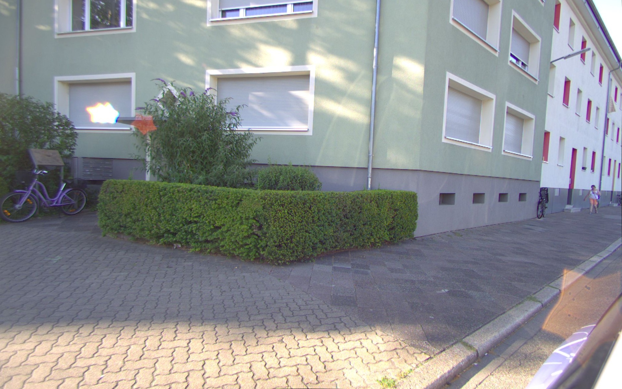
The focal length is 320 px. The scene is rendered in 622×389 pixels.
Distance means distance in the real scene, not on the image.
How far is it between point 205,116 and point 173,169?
1.27 m

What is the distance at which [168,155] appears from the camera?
20.7ft

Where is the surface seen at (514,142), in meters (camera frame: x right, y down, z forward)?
(7.91, -1.78, 12.27)

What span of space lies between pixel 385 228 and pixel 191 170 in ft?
13.6

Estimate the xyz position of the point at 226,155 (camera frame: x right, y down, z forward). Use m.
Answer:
(-1.69, -0.72, 6.80)

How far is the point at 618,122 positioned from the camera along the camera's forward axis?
26896mm

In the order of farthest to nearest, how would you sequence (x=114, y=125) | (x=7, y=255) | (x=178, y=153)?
(x=114, y=125)
(x=178, y=153)
(x=7, y=255)

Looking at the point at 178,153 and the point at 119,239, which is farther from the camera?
the point at 178,153

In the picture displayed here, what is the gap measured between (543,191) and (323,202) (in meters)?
13.2

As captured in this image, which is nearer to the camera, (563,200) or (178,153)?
(178,153)

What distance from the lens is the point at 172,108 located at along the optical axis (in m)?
5.93

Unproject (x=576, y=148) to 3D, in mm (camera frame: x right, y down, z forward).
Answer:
(15899, -2409, 18984)

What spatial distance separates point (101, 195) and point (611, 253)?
36.1 ft

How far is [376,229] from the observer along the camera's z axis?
6.38 meters

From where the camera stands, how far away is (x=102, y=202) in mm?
5706

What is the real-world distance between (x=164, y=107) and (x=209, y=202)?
2.28 m

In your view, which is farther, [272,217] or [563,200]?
[563,200]

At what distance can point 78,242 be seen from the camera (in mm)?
5436

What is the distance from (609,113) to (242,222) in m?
30.5

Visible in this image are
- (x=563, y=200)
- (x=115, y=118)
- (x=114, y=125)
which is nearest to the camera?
(x=115, y=118)

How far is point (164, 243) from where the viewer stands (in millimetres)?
5578

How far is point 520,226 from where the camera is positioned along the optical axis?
34.8 ft

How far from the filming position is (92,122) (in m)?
10.6
